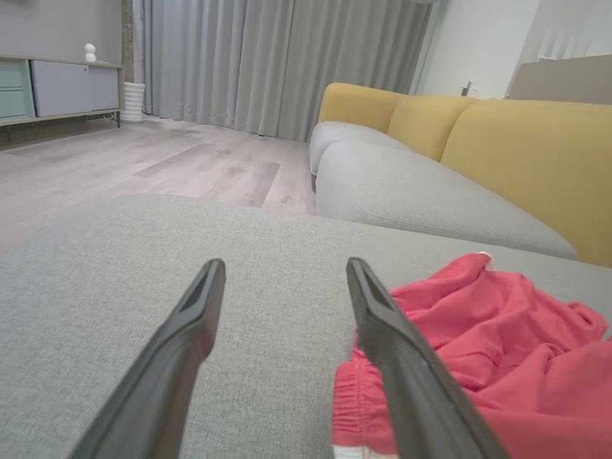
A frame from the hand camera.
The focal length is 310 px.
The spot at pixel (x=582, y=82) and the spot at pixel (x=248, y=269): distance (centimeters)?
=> 163.4
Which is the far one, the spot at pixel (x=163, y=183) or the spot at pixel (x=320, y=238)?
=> spot at pixel (x=163, y=183)
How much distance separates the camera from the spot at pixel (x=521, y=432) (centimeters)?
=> 15.8
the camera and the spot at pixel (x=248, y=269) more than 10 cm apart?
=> yep
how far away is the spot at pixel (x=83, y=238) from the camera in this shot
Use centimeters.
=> 32.3
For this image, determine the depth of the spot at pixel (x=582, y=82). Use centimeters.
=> 128.2
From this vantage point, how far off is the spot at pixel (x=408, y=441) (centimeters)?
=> 6.2
